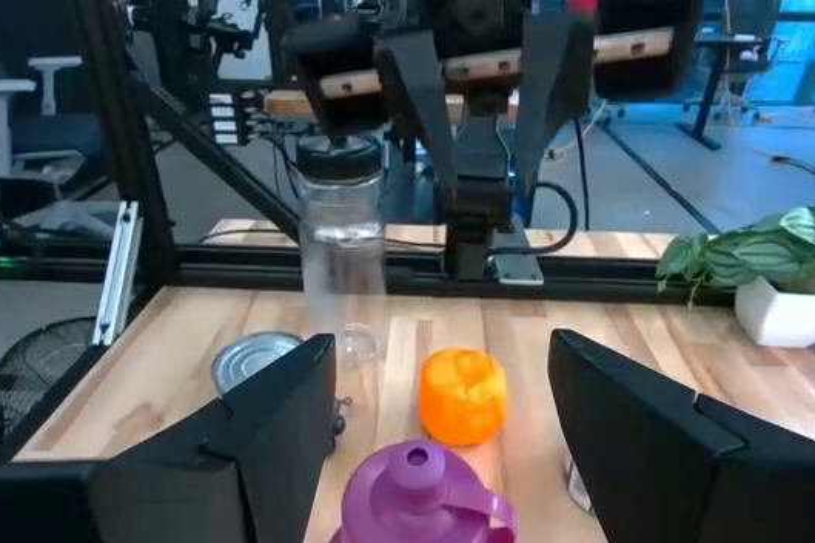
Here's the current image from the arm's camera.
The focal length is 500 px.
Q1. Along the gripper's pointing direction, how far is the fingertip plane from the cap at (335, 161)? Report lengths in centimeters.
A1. ~28.5 cm

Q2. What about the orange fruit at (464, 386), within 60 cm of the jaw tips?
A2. yes

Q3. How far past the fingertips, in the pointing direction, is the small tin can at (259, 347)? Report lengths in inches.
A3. ~11.6 in

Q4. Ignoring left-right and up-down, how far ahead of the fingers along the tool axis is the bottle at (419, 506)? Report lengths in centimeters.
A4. ~1.5 cm

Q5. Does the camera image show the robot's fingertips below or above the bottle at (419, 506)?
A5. above

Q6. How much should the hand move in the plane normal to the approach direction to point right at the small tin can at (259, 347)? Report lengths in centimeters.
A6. left by 14.1 cm, down by 16.2 cm

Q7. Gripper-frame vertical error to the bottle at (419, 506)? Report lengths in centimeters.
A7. down by 5.7 cm

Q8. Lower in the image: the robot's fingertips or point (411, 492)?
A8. point (411, 492)

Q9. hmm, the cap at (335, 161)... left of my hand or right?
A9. left

